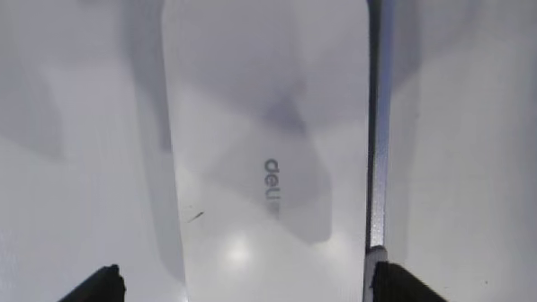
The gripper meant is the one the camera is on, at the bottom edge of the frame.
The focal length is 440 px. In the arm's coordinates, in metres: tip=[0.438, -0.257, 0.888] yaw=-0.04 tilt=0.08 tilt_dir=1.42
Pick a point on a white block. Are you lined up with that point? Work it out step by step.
White block: at (267, 162)
Going straight down, the gripper lands at: (244, 241)
Error right in the picture ≈ 0.007 m
Error up in the picture ≈ 0.027 m
Picture right, in the arm's axes = (cos(yaw), sin(yaw)) = (cos(-0.04), sin(-0.04)) = (0.999, -0.040)
Picture up, in the arm's axes = (-sin(yaw), cos(yaw)) = (0.040, 0.999)
Move = error right × picture right + error up × picture up = 0.007 × (0.999, -0.040) + 0.027 × (0.040, 0.999) = (0.008, 0.027) m
Goal = tip + move = (0.438, -0.257) + (0.008, 0.027) = (0.446, -0.230) m
Distance to move = √(0.008² + 0.027²) = 0.028 m
Lined up (within 0.02 m)? 0.028 ≥ 0.02, so no
